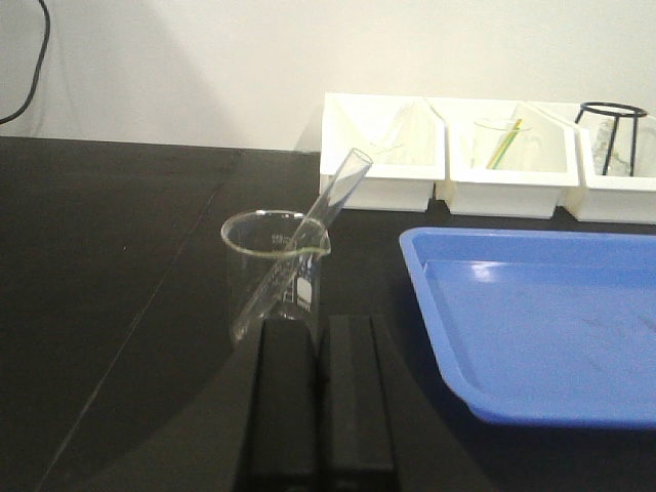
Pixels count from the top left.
Looking through the camera, pixel <37, 412> is about 32.6 cm away.
Of the two, pixel <304, 333> and pixel <523, 252>, the one nearest the camera is pixel <304, 333>.
Seen from the camera, pixel <262, 297> lies at a depth of 37.1 cm.
Out of pixel <173, 383> and pixel <562, 210>, closest to the camera is pixel <173, 383>.
The camera depth at pixel <565, 48> is 80.8 cm.
